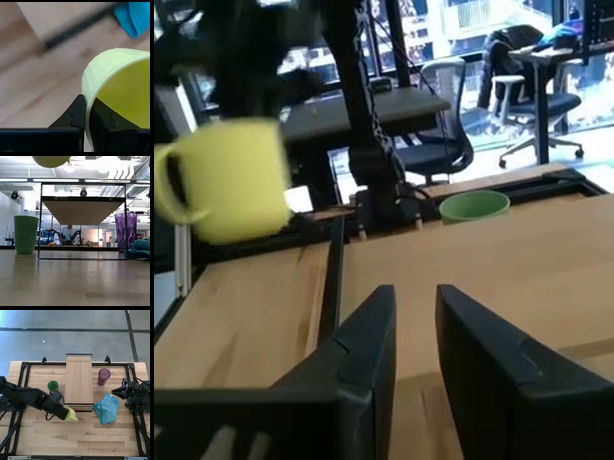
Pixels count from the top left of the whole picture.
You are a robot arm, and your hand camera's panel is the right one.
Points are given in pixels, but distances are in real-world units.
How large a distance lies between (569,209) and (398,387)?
26.8cm

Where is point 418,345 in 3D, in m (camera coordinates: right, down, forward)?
(0.022, 0.076, 0.271)

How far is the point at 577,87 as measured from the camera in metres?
3.427

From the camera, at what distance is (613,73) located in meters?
3.357

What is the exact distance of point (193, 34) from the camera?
317 mm

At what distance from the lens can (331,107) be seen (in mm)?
1335

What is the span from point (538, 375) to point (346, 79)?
65.6cm

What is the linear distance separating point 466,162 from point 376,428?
294.7 centimetres

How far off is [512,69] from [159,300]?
10.734ft

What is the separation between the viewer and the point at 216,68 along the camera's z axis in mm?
329

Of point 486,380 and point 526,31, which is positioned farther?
point 526,31

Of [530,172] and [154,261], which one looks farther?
[530,172]

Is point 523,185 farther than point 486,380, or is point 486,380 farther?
point 523,185

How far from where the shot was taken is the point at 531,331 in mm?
265

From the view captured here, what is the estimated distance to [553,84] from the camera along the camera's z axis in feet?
11.221

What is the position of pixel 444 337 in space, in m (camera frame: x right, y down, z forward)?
(0.014, 0.025, 0.094)

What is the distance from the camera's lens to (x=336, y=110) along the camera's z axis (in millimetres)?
1274

